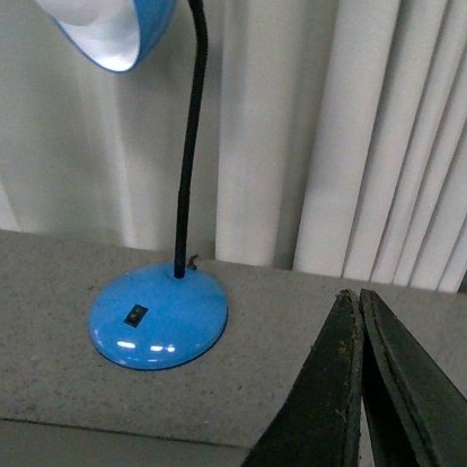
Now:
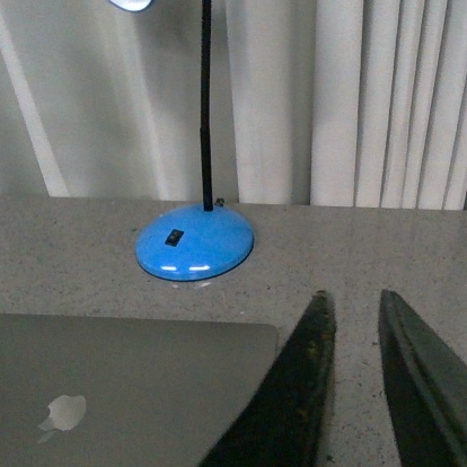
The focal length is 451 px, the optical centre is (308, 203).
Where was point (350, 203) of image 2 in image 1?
[338, 273]
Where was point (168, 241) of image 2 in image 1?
[128, 320]
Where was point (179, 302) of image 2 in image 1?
[134, 401]
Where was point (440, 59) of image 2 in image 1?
[460, 141]
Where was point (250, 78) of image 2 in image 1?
[243, 135]
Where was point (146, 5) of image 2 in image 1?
[127, 67]
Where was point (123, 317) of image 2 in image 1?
[64, 420]
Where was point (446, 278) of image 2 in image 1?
hidden
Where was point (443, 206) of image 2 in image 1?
[438, 287]
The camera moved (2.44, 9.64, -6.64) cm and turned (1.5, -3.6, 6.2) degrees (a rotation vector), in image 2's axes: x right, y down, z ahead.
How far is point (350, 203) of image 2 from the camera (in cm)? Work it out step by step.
In image 1: (338, 273)
Lens distortion: small
Corrected for the turn = (338, 273) rotated by (-1.5, 3.6, -6.2) degrees = (375, 280)
Parallax in y = 280 - 203 = 77 px
Pixels from centre = 280 - 203 = 77 px
Depth = (focal length * move down - pixels from centre * move ahead) / parallax = (451 * 9.64 - 77 * (-6.64)) / 77 = (4347.64 - (-511.28)) / 77 = 4858.92 / 77 = 63.1 cm
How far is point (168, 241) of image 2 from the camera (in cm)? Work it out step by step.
In image 1: (128, 320)
Lens distortion: small
Corrected for the turn = (128, 320) rotated by (-1.5, 3.6, -6.2) degrees = (173, 347)
Parallax in y = 347 - 241 = 106 px
Pixels from centre = 347 - 203 = 144 px
Depth = (focal length * move down - pixels from centre * move ahead) / parallax = (451 * 9.64 - 144 * (-6.64)) / 106 = (4347.64 - (-956.16)) / 106 = 5303.8 / 106 = 50.0 cm
